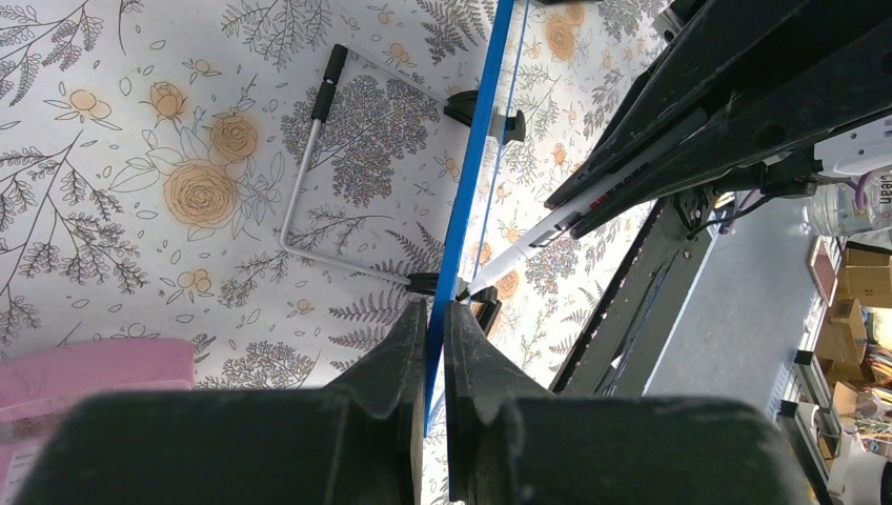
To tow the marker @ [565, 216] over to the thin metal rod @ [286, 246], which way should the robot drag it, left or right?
left

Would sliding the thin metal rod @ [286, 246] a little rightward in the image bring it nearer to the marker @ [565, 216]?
yes

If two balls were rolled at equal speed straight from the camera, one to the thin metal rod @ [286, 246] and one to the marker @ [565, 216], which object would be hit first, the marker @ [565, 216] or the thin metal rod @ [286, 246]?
the marker

